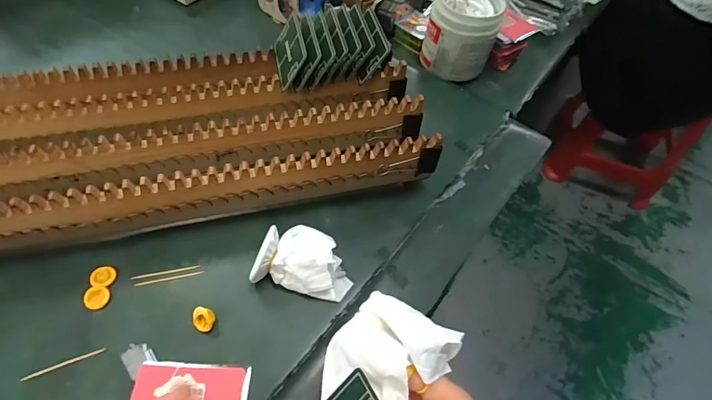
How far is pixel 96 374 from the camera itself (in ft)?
1.060

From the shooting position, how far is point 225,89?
1.334ft

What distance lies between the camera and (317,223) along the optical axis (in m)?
0.405

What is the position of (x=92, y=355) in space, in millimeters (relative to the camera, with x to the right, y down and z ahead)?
(-219, 129, 331)

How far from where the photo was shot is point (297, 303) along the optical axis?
0.365m

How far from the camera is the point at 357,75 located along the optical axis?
0.426 metres

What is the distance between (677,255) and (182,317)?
141.5 cm

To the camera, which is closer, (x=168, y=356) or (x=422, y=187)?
(x=168, y=356)

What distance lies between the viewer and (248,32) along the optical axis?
0.564 meters

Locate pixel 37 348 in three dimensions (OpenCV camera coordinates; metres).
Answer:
(-0.264, 0.123, 0.330)

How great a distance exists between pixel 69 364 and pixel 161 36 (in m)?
0.443

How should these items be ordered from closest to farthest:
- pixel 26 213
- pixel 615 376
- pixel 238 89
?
pixel 26 213
pixel 238 89
pixel 615 376

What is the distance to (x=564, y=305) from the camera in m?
1.158

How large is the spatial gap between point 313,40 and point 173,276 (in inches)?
10.62

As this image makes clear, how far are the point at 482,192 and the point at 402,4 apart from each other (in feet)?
1.112

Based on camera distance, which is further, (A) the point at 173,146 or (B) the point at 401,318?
(A) the point at 173,146

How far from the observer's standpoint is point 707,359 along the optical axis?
1.081 m

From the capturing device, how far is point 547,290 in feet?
3.891

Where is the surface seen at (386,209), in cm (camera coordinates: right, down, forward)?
(3.3, 1.0, 42.6)

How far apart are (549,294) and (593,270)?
16.0 cm

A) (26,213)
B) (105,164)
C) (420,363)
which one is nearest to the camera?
(420,363)

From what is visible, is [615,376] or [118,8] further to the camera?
[615,376]

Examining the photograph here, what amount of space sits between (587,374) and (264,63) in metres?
1.134
